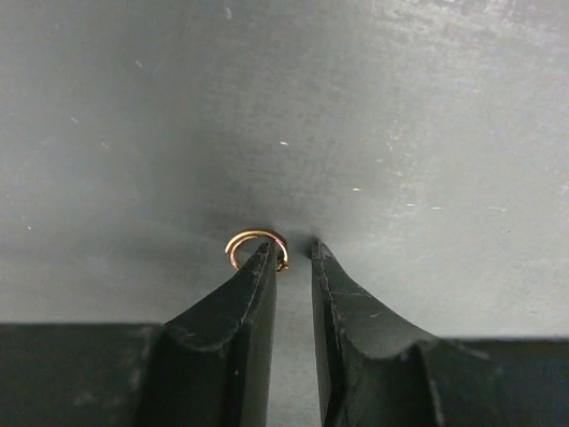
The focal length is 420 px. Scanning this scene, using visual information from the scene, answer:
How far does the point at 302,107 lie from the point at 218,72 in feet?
0.082

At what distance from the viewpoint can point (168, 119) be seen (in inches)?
4.81

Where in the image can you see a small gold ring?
[244, 236]

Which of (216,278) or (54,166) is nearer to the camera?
(54,166)

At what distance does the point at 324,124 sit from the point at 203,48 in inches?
1.53

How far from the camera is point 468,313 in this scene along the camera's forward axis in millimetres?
167

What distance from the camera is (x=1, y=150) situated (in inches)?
5.17

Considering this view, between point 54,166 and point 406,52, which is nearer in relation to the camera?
point 406,52

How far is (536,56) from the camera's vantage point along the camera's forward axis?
0.106 m

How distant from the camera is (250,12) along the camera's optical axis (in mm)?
103

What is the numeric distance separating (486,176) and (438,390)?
11.3cm

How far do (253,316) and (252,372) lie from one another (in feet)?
0.045

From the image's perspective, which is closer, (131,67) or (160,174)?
(131,67)

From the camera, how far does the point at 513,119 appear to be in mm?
117

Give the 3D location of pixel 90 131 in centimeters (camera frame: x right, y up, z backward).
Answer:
(-5.8, 2.5, -12.6)

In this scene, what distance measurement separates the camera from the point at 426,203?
0.136 m

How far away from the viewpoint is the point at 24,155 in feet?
0.433

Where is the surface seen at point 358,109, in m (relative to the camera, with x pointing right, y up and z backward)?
(0.021, 0.029, -0.117)
